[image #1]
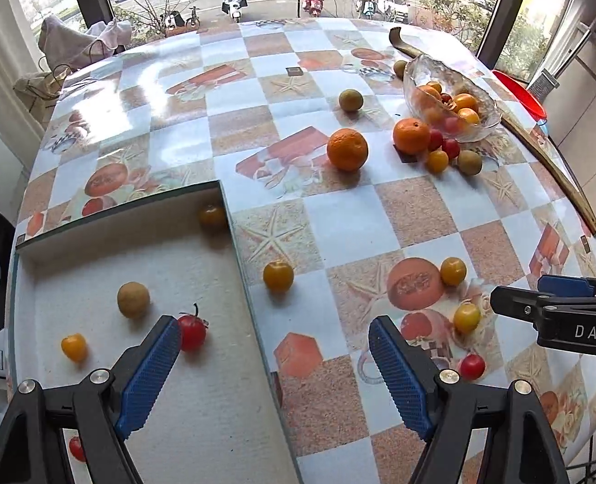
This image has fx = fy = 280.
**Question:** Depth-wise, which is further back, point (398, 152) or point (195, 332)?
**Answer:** Point (398, 152)

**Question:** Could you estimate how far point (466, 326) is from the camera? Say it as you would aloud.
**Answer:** Seventeen centimetres

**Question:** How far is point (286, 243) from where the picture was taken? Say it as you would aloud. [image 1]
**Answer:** Twenty-one centimetres

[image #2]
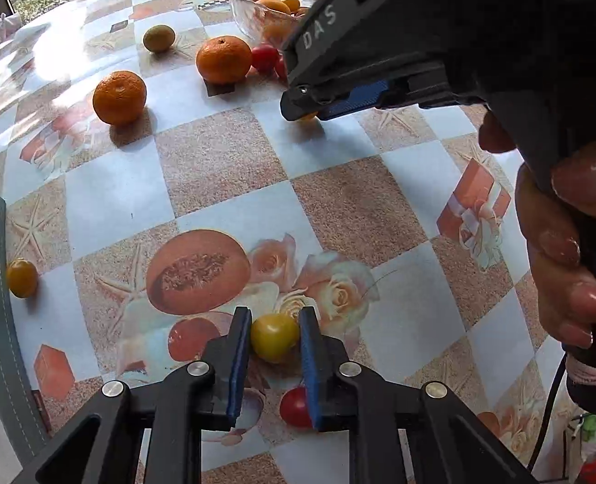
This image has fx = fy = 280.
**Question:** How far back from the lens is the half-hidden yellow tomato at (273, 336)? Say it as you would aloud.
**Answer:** Eleven centimetres

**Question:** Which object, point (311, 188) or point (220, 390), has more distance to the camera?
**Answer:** Point (311, 188)

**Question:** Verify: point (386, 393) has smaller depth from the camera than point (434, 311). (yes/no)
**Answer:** Yes

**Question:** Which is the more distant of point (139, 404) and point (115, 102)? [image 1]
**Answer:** Point (115, 102)

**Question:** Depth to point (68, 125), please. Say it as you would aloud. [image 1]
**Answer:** Twenty-seven centimetres

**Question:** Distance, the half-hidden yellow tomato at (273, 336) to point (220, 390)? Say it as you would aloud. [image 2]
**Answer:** Four centimetres

